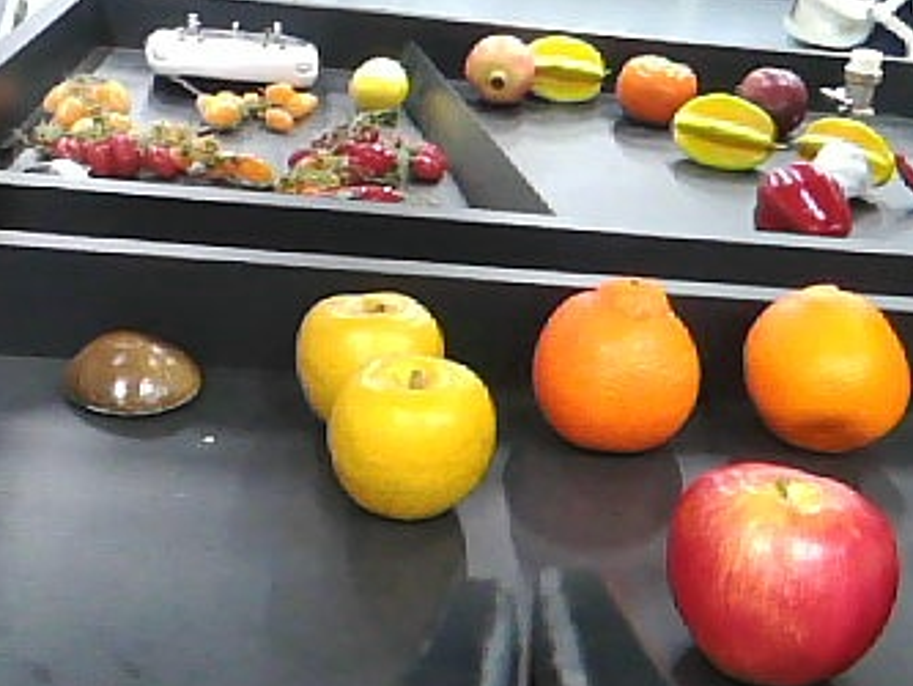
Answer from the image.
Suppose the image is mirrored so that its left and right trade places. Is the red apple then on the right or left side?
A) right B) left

B) left

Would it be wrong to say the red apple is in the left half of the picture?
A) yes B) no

A) yes

